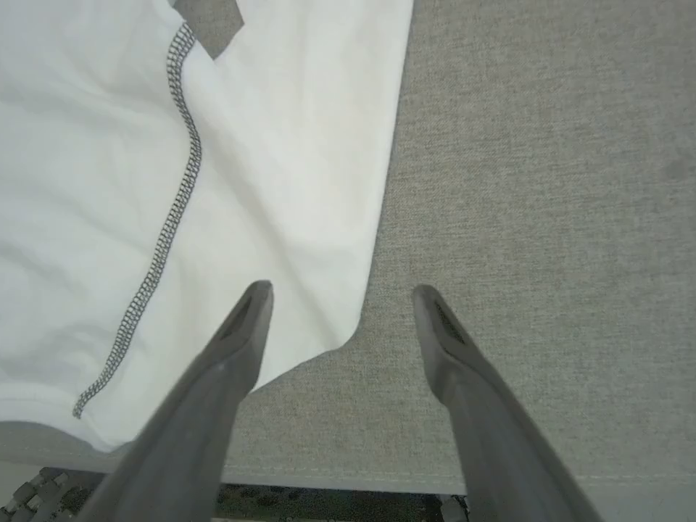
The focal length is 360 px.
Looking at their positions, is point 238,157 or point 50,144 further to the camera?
point 50,144

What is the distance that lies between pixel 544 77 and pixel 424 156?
0.056 m

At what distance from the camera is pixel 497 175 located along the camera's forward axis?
0.145 metres

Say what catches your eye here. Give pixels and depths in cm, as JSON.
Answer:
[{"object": "garment", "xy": [46, 181], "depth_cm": 17.2}]

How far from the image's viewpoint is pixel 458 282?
144mm

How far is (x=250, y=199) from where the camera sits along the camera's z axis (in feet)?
0.491

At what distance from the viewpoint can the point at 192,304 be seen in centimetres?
15.2

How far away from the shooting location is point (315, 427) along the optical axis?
0.148m

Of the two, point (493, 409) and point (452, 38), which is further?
point (452, 38)

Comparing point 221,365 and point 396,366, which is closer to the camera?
point 221,365

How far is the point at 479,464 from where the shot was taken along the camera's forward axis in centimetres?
6.6

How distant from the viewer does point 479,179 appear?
0.478 feet

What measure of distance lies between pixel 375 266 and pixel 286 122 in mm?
72

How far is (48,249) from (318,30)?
16.7 cm

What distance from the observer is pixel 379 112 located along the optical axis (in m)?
0.143

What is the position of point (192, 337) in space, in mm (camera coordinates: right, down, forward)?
(-67, 33, 151)

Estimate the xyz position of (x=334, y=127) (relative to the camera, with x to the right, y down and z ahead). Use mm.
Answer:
(-5, -54, 145)

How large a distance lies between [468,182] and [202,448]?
130 mm
